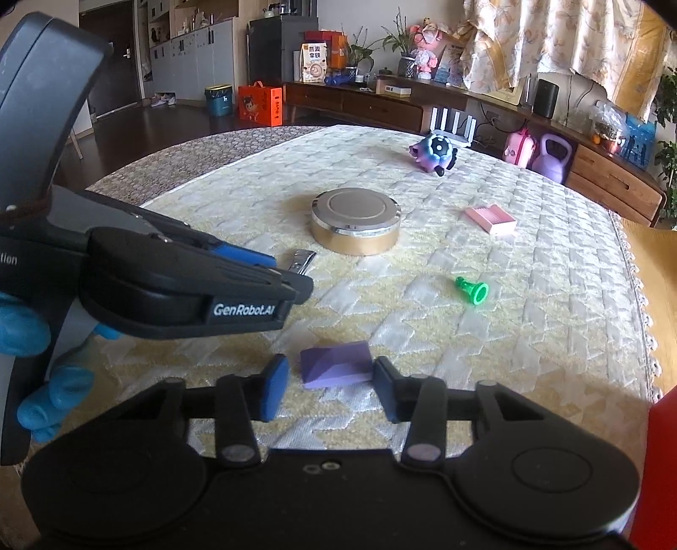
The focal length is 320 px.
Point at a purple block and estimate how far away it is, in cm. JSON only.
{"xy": [337, 364], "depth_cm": 15.4}
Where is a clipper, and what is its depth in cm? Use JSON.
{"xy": [298, 260], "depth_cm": 22.8}
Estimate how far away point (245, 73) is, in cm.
229.7
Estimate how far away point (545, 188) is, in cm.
39.2
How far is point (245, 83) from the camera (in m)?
2.36
